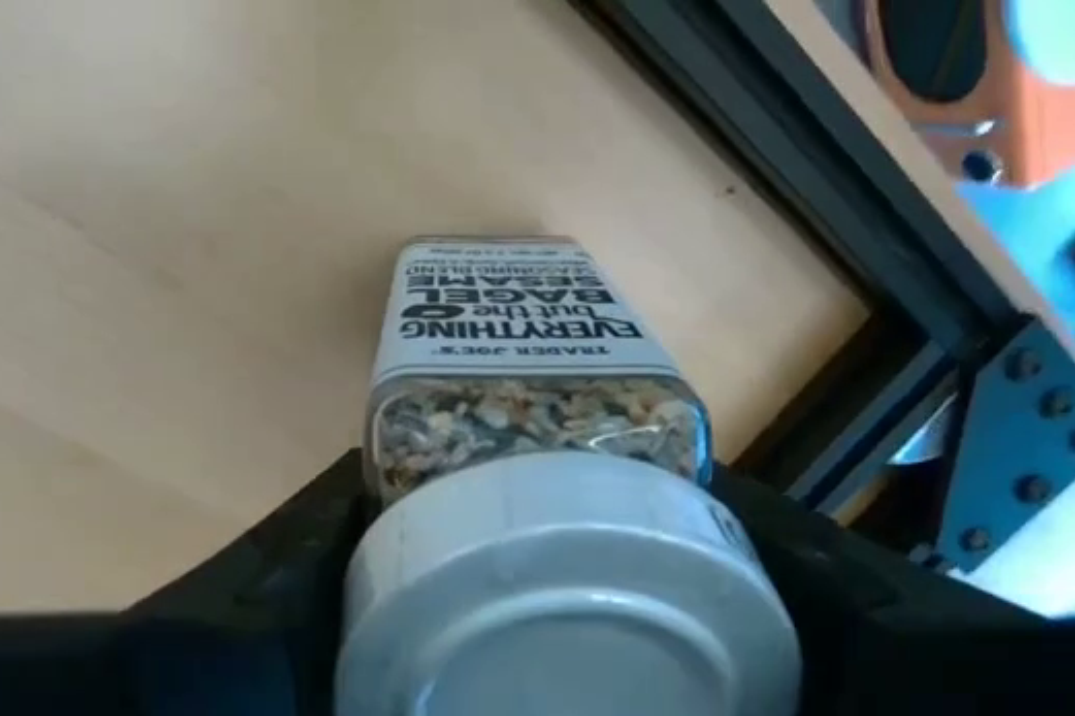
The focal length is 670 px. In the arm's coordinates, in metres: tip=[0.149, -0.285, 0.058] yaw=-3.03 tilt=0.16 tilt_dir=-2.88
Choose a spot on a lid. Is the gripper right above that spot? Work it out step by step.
Lid: pixel (564, 599)
Going straight down, the gripper lands at: (510, 487)
Error right in the picture ≈ -0.007 m (as if seen from straight overhead; perspective puts the point's pixel right of the landing spot)
Error up in the picture ≈ 0.014 m (as if seen from straight overhead; perspective puts the point's pixel below the landing spot)
Picture right, in the arm's axes = (cos(yaw), sin(yaw)) = (cos(-3.03), sin(-3.03)) = (-0.994, -0.111)
Picture up, in the arm's axes = (-sin(yaw), cos(yaw)) = (0.111, -0.994)
Move = error right × picture right + error up × picture up = -0.007 × (-0.994, -0.111) + 0.014 × (0.111, -0.994) = (0.009, -0.013) m
Target = tip + move = (0.149, -0.285) + (0.009, -0.013) = (0.158, -0.298) m
Distance to move = √(0.009² + (-0.013)²) = 0.016 m
Lined up (within 0.02 m)? 0.016 < 0.02, so yes
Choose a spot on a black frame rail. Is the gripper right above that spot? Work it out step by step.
Black frame rail: pixel (778, 124)
Going straight down, the gripper lands at: (510, 487)
Error right in the picture ≈ 0.067 m
Error up in the picture ≈ 0.057 m
Picture right, in the arm's axes = (cos(yaw), sin(yaw)) = (cos(-3.03), sin(-3.03)) = (-0.994, -0.111)
Picture up, in the arm's axes = (-sin(yaw), cos(yaw)) = (0.111, -0.994)
Move = error right × picture right + error up × picture up = 0.067 × (-0.994, -0.111) + 0.057 × (0.111, -0.994) = (-0.060, -0.064) m
Target = tip + move = (0.149, -0.285) + (-0.060, -0.064) = (0.089, -0.349) m
Distance to move = √((-0.060)² + (-0.064)²) = 0.088 m
Lined up (within 0.02 m)? 0.088 ≥ 0.02, so no
